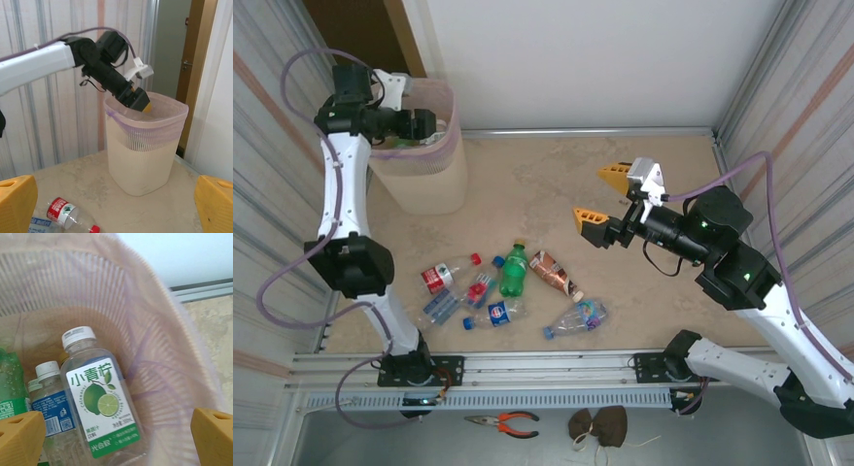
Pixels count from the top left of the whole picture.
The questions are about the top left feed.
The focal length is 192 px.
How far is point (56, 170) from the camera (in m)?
0.781
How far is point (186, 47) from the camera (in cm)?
213.0
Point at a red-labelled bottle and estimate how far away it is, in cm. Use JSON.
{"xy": [64, 214], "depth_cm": 52.6}
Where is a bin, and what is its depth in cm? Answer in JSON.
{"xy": [142, 150], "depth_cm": 56.9}
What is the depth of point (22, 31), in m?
0.631
